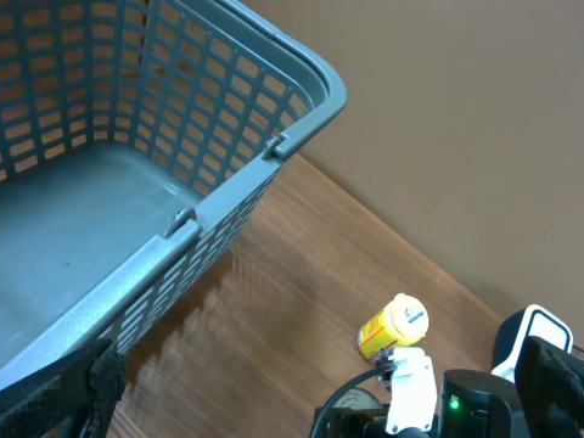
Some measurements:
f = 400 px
Could you tell me how far to the left or right the yellow can is from the fingers? Measure in centimetres.
9.1 centimetres right
What is the depth gap between the gripper fingertips and the yellow can, along the approach direction only? Measure in centimetres.
29.5 centimetres
